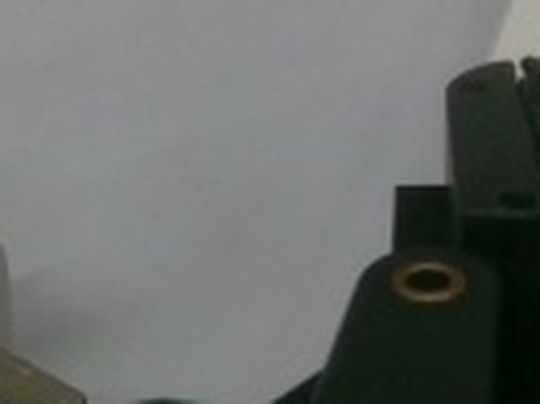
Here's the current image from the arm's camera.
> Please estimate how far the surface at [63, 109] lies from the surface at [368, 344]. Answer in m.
0.127 metres
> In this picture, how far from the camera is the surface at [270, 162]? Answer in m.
0.171 metres
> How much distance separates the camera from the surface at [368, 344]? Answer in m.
0.066 metres
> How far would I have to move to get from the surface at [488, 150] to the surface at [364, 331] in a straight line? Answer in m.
0.028 metres
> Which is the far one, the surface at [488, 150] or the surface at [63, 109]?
the surface at [63, 109]
